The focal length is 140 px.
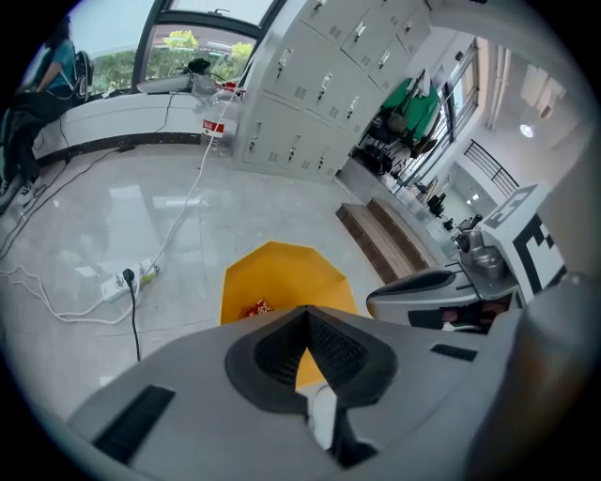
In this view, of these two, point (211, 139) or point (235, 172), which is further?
point (235, 172)

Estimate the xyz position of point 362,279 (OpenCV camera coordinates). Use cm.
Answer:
(32.5, 22.2, 72.4)

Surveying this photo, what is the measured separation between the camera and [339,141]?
40.15 inches

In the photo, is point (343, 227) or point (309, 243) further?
point (343, 227)

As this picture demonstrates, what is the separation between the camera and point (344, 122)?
0.885 m

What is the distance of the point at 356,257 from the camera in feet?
2.713

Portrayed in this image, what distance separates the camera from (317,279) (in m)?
0.312

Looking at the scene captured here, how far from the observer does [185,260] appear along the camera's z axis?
0.399 metres

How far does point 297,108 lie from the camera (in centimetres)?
69.3

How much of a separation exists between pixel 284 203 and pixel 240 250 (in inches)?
17.23

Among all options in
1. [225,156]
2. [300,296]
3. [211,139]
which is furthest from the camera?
[225,156]

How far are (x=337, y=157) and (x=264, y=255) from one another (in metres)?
1.238

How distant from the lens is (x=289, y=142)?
0.872 meters

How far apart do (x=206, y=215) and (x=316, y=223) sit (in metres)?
0.606

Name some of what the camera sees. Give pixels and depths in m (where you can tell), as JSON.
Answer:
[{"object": "bin", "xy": [281, 272], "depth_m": 0.333}, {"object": "power strip", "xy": [116, 287]}]

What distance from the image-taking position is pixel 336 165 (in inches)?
48.55

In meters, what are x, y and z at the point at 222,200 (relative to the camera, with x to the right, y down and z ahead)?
(-0.403, -0.193, 0.642)

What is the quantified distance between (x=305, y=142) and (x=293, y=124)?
0.169 meters
